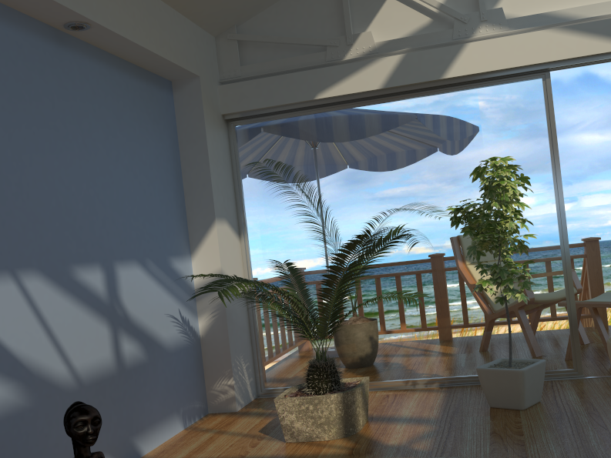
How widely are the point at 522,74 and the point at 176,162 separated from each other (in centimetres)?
230

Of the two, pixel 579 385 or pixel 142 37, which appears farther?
pixel 579 385

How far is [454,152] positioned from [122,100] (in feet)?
6.90

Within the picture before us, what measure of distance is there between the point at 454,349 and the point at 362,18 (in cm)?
231

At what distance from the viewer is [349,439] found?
3.51m

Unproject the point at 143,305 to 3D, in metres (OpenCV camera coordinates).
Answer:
(-0.90, 0.43, 3.86)

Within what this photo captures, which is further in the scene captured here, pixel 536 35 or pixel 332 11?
pixel 332 11

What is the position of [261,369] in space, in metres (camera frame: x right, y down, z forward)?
(-0.31, 0.99, 4.83)

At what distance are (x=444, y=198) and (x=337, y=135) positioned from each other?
85 centimetres

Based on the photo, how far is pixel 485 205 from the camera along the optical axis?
372cm

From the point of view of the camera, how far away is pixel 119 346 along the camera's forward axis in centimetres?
358

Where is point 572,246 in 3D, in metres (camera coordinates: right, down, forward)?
(2.43, 0.16, 6.11)

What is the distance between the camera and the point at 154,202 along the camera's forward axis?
413cm

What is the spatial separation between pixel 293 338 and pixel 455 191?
1514 millimetres

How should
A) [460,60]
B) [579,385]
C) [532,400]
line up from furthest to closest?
1. [460,60]
2. [579,385]
3. [532,400]

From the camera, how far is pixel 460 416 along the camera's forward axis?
369 centimetres

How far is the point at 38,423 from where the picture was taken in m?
2.91

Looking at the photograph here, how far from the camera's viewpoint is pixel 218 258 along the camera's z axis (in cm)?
448

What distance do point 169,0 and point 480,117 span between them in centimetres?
207

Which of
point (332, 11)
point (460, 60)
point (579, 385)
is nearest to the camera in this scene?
point (579, 385)

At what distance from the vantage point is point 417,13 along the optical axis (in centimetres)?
453

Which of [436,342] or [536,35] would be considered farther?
[436,342]

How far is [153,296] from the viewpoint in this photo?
398 centimetres
